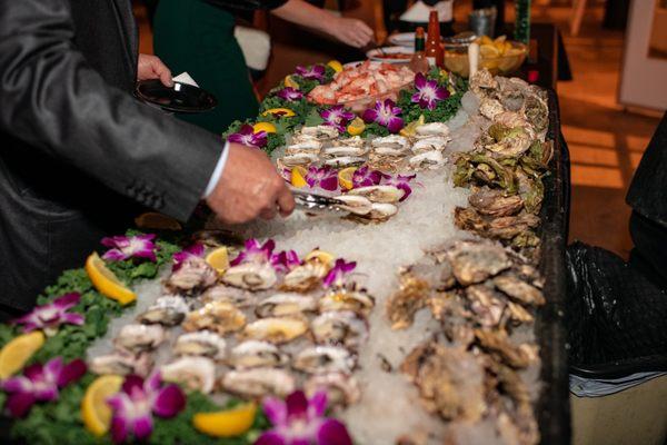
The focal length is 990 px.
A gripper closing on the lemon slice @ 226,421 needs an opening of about 0.027 m.
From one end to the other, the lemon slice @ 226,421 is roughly 0.061 m.
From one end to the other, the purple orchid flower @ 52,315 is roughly 0.080 m.
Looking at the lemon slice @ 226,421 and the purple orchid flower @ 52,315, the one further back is the purple orchid flower.
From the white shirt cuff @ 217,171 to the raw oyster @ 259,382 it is 0.278 m.
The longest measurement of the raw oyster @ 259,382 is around 0.077 m.
